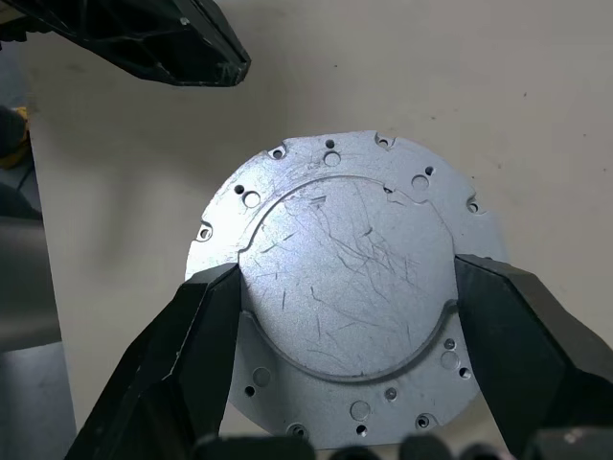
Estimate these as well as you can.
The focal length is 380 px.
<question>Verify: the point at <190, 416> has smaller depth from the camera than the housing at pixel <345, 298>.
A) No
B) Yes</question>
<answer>B)</answer>
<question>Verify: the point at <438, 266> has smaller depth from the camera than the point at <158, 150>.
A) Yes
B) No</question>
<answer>A)</answer>
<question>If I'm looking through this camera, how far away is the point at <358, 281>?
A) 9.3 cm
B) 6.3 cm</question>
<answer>A)</answer>
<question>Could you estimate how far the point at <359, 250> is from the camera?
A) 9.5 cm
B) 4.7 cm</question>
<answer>A)</answer>
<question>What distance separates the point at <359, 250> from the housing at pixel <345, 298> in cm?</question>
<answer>1.3 cm</answer>
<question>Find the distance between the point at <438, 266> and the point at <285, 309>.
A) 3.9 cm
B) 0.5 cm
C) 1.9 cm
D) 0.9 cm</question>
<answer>A)</answer>
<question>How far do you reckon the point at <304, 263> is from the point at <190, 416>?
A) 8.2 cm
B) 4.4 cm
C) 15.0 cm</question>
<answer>B)</answer>
